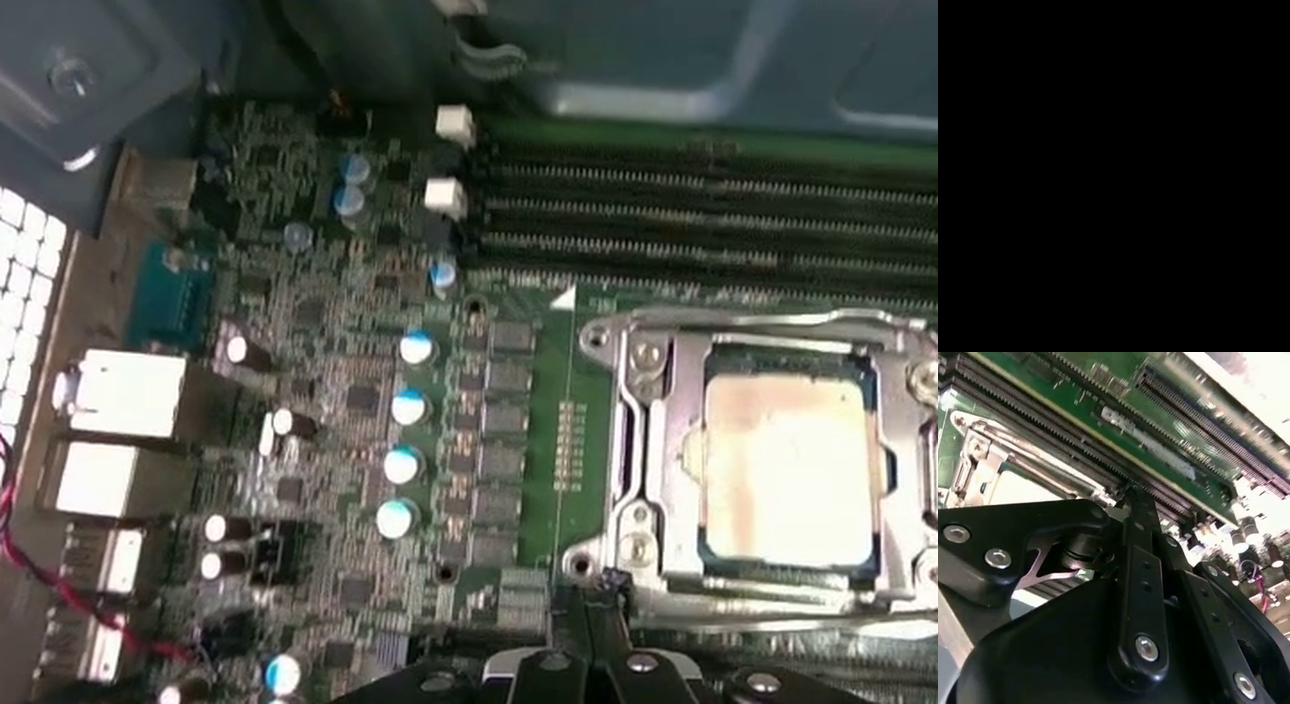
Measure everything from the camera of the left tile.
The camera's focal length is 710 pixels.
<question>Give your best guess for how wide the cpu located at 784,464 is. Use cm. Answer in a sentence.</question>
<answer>The estimated width of the cpu located at 784,464 is 4.8cm.</answer>
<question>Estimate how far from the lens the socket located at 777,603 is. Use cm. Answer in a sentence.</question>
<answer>From where the picture was taken, the socket located at 777,603 is about 16.5cm away.</answer>
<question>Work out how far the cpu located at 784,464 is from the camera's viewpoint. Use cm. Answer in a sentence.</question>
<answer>Relative to the camera, the cpu located at 784,464 sits at a depth of 16.7cm.</answer>
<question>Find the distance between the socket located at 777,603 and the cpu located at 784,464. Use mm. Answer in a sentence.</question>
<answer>The actual distance between the socket located at 777,603 and the cpu located at 784,464 is close to 32mm.</answer>
